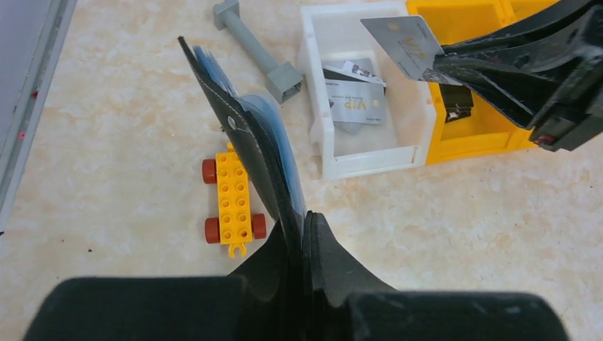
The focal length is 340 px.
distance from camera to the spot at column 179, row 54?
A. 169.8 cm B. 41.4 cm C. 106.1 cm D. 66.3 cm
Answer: B
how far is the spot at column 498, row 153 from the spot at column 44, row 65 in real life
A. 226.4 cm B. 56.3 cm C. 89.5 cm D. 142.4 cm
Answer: B
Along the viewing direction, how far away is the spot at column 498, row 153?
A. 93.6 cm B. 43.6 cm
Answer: B
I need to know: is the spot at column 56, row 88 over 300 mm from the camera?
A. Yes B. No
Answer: A
